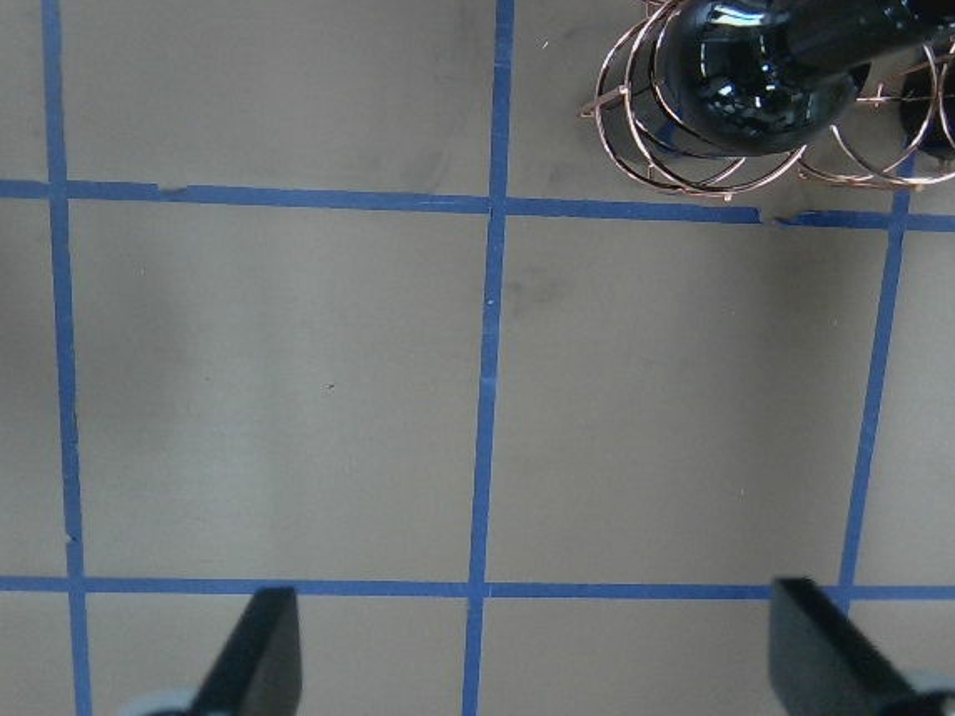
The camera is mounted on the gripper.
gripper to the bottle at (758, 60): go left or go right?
Right.
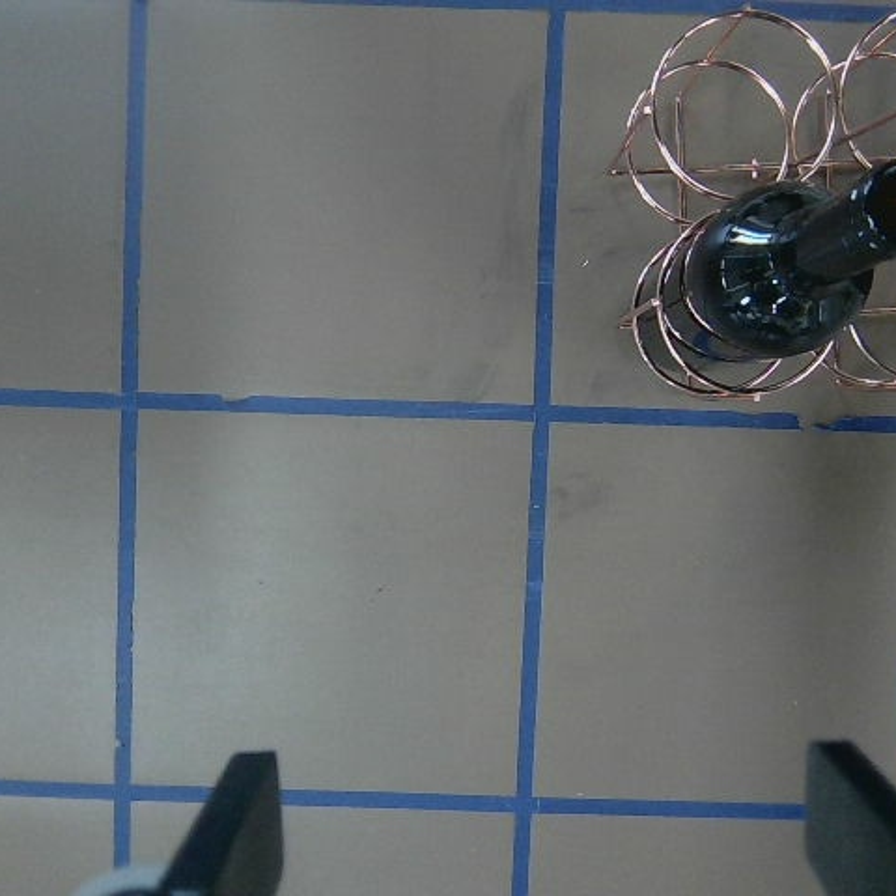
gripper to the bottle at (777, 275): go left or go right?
Right.
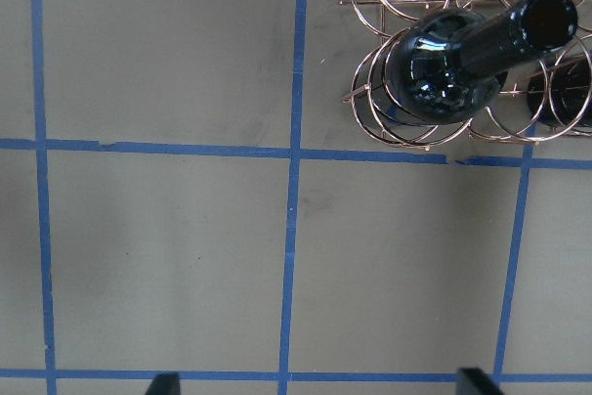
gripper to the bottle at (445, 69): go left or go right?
Right.
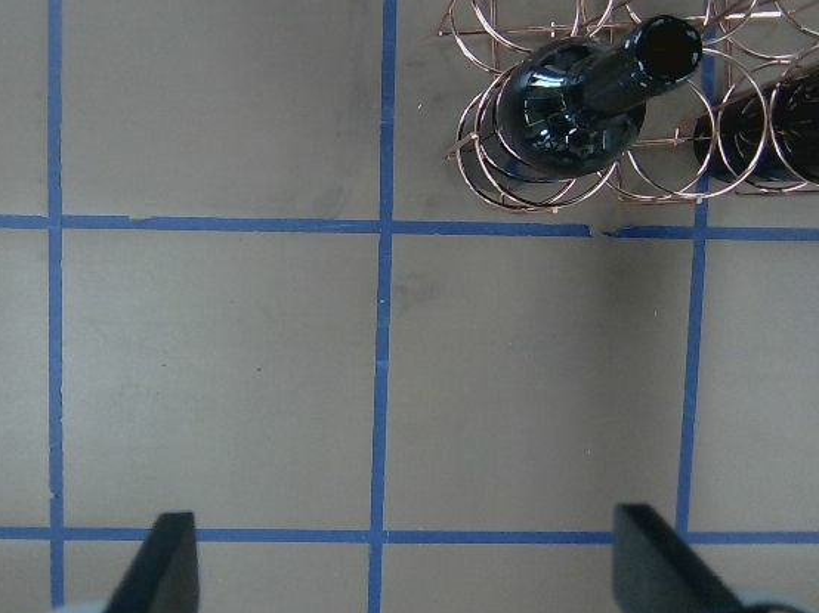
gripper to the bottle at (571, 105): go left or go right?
Right.
